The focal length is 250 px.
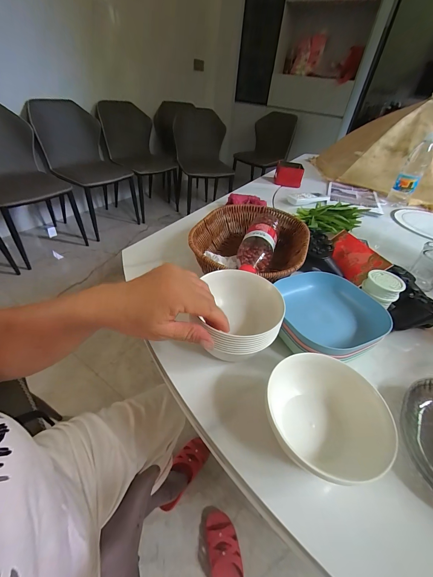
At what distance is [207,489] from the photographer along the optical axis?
31.91 inches

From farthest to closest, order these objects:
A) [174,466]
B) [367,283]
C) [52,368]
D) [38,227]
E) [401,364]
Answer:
[38,227]
[52,368]
[174,466]
[367,283]
[401,364]

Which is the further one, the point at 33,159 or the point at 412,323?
the point at 33,159

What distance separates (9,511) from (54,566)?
0.333 ft

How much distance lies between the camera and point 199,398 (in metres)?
0.279

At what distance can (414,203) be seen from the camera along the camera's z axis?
2.883 ft

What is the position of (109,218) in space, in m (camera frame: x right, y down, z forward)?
(-1.047, -0.688, 2.408)

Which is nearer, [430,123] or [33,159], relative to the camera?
[430,123]

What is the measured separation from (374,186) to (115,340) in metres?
1.360

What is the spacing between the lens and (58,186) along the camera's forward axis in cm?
187.5

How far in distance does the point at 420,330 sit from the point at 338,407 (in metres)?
0.252

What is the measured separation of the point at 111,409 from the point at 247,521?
625mm

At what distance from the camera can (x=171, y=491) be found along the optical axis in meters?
0.755

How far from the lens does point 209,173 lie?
2.296 metres

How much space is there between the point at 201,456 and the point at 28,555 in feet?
2.437

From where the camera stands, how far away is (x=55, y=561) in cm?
22.9

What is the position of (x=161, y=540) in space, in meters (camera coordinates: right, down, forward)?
(-0.161, 0.735, 0.716)

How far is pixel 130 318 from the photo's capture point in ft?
0.734

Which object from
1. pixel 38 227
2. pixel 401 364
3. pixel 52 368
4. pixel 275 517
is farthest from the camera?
pixel 38 227

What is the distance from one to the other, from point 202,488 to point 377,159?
133.3 centimetres

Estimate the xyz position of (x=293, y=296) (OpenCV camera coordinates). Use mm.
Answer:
(121, 12, 384)

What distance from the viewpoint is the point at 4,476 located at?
184mm

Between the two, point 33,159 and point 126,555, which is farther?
point 33,159
